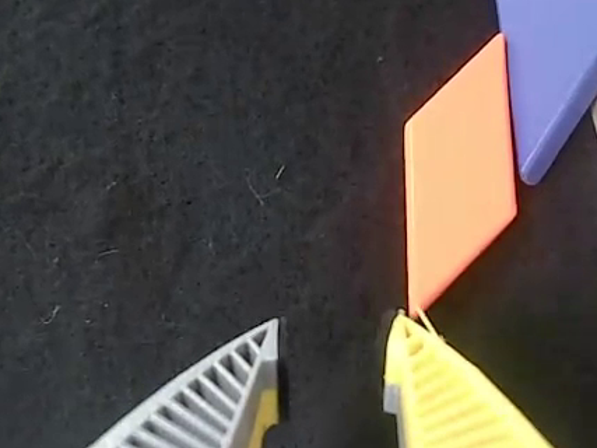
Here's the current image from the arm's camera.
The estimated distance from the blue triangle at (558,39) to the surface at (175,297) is 10.9cm.
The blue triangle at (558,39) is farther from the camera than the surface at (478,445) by 4.8cm.
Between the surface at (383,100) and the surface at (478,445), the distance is 9.6cm.
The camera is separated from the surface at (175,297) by 15.8cm.
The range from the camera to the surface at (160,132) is 17.3cm.
